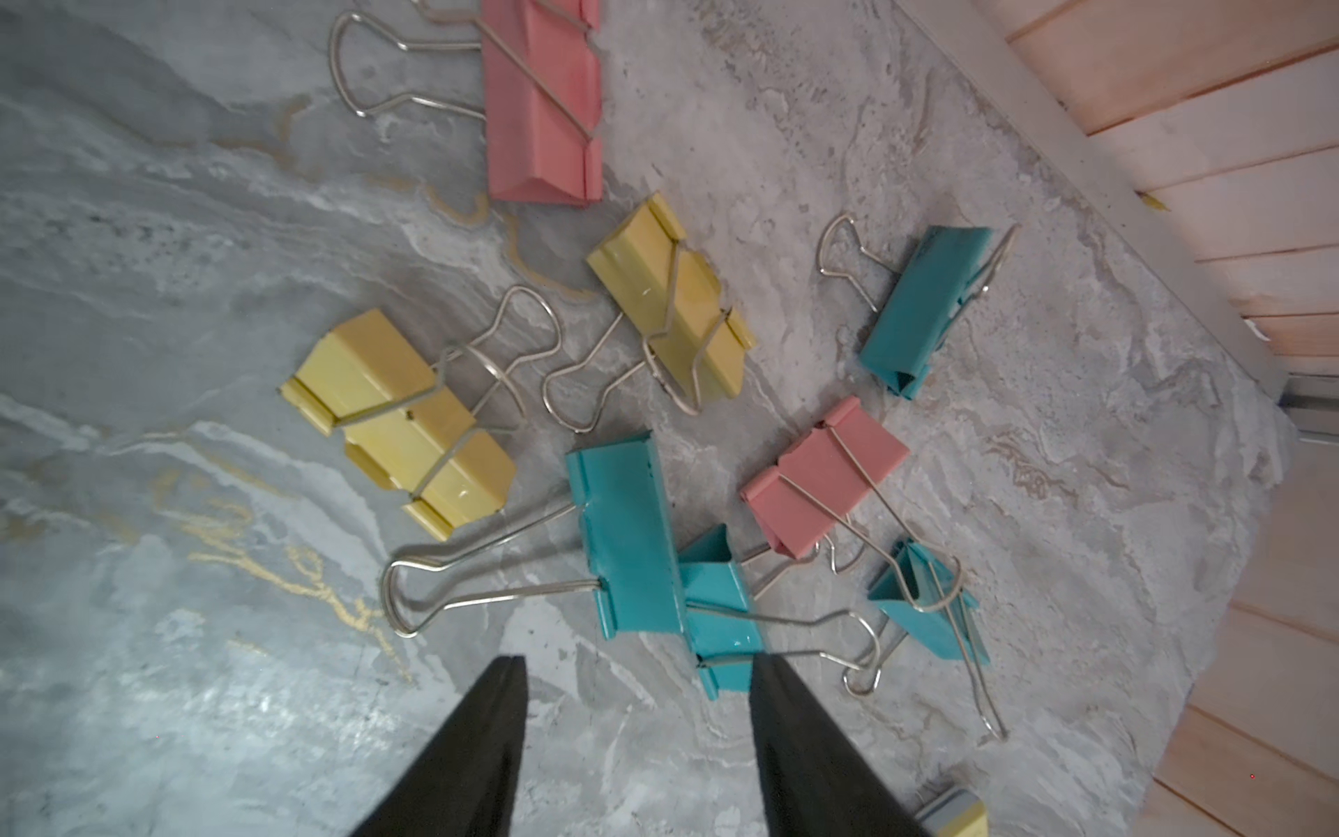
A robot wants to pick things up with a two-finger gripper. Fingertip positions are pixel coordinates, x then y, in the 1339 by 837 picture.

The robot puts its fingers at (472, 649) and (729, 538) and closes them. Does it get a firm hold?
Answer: No

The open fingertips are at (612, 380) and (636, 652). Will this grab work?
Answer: Yes

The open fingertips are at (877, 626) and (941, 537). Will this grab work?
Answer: No

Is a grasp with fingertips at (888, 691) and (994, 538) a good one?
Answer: Yes

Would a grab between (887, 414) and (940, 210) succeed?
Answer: Yes

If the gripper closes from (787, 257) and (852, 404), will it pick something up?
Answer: No

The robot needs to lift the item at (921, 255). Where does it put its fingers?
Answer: [[898, 220], [960, 346]]

